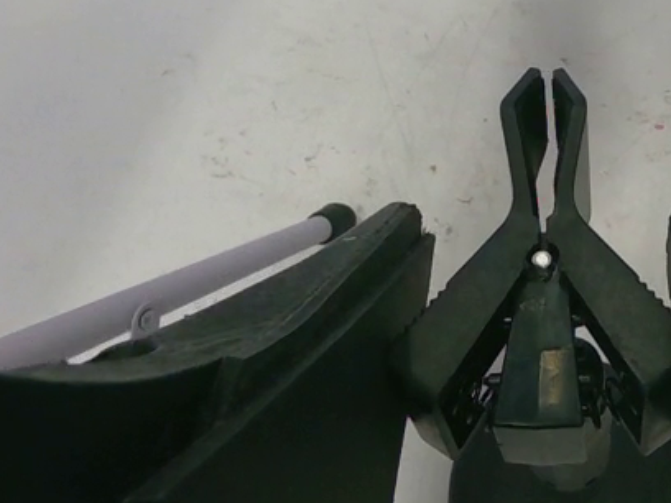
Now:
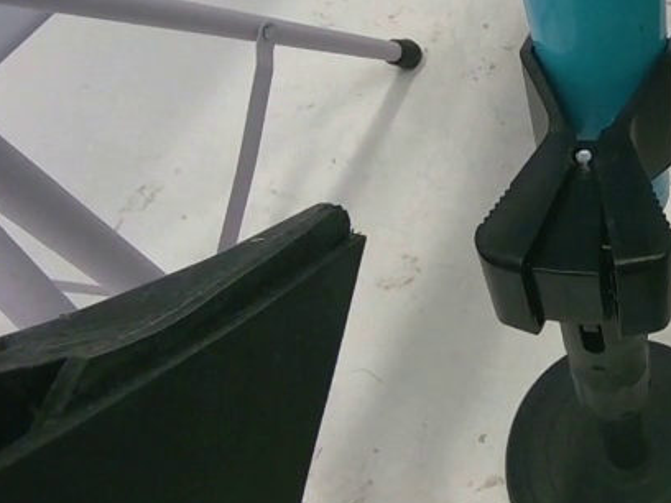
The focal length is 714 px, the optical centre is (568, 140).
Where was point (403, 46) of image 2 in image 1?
[332, 219]
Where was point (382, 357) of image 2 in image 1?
out of view
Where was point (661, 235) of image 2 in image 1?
moved
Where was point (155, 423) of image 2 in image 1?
on the gripper
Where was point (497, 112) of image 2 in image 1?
hidden
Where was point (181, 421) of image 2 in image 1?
on the gripper
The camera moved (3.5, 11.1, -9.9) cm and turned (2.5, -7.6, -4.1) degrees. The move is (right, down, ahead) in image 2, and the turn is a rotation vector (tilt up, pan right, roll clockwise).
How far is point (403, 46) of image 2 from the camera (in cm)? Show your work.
In image 1: (332, 219)
Lens distortion: small
With the camera's turn undone = (332, 219) rotated by (-2.5, 7.6, 4.1) degrees = (426, 234)
Shift in y = 234 − 46 = 188 px
Pixels from centre = 234 − 140 = 94 px
Depth = (focal length × move down − pixels from centre × move ahead) ÷ shift = (714 × 11.1 − 94 × (-9.9)) ÷ 188 = (7925.4 − (-930.6)) ÷ 188 = 8856 ÷ 188 = 47.1 cm
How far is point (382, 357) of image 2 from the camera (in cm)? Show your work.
In image 1: out of view, so can't triangulate
Depth by eye ≈ 36.7 cm
